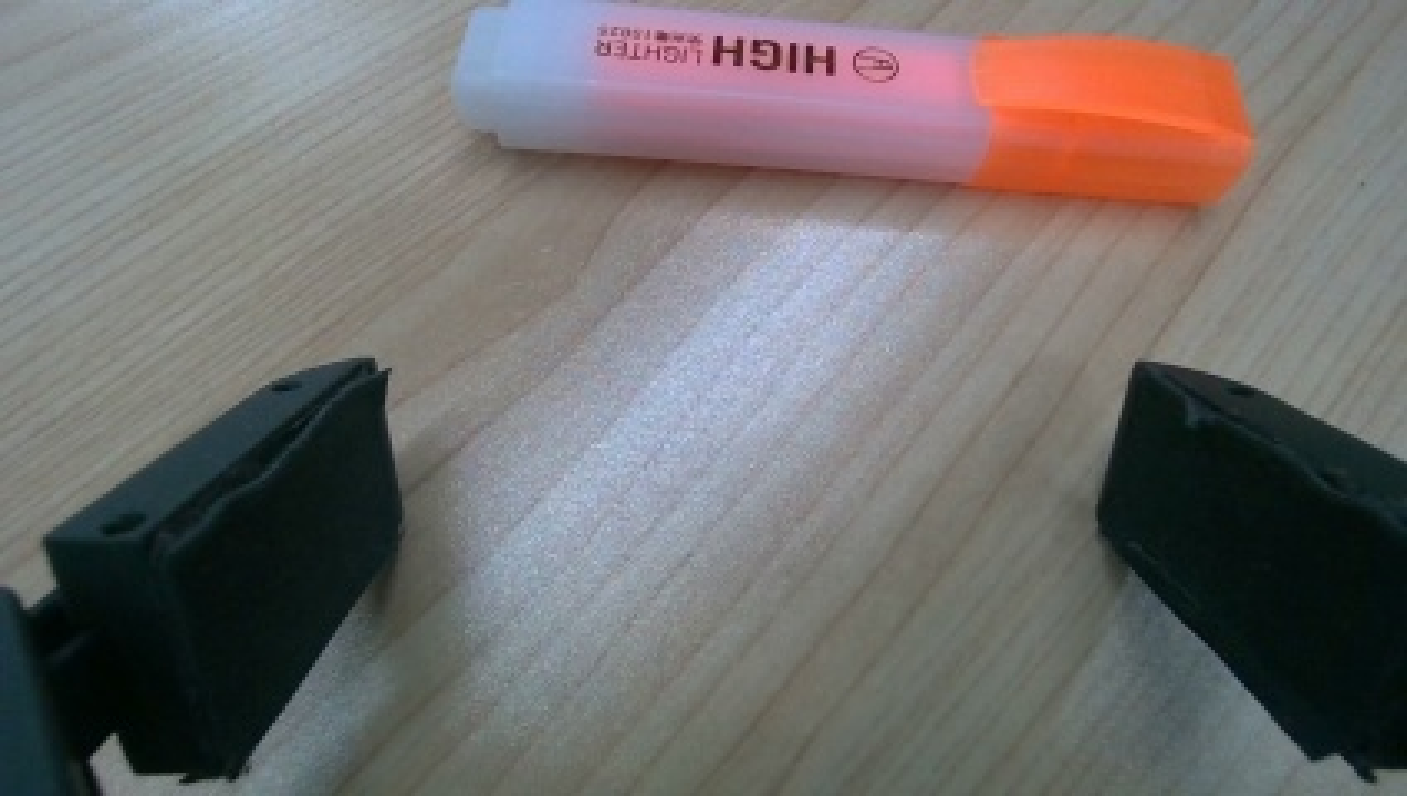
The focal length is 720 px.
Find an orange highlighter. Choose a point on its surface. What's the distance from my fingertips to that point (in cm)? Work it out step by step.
Where the fingertips would meet: at (768, 439), depth ≈ 11.2 cm
Orange highlighter: at (847, 101), depth ≈ 10.5 cm
Forward = object depth - fingertip depth = 10.5 - 11.2 = -0.7 cm
Right of the fingertips ≈ 1.1 cm
Down from the fingertips ≈ -5.0 cm
Straight-line distance = √(forward² + right² + down²) = √((-0.7)² + 1.1² + (-5.0)²) = 5.2 cm
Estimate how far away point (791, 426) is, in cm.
9.9
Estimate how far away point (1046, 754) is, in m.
0.084
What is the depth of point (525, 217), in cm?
11.2
